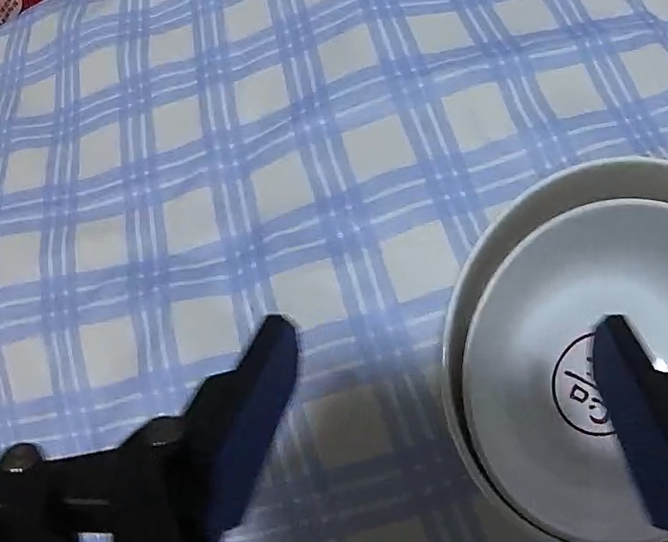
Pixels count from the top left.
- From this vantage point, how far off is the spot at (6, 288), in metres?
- 0.243 metres
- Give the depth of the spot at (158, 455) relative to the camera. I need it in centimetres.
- 7.7 centimetres
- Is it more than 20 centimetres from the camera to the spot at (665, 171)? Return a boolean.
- false
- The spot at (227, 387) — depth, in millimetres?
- 93 millimetres
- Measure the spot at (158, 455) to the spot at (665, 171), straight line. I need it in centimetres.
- 17.2 centimetres
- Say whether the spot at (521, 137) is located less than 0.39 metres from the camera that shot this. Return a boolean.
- true
